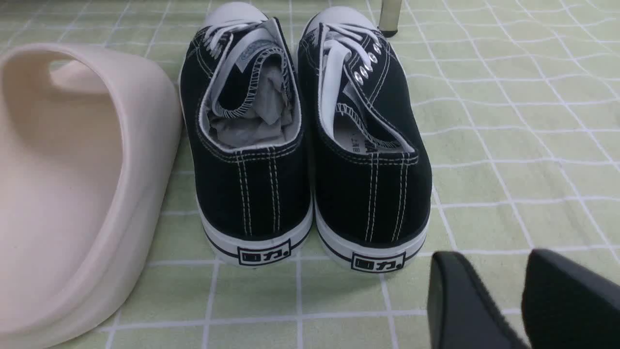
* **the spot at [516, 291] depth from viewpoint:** 25.0 centimeters
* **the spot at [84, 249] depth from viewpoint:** 24.0 centimeters
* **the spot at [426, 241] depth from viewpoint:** 27.4 centimeters
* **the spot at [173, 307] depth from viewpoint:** 23.8 centimeters
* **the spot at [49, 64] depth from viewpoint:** 28.3 centimeters
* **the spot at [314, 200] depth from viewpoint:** 26.8 centimeters
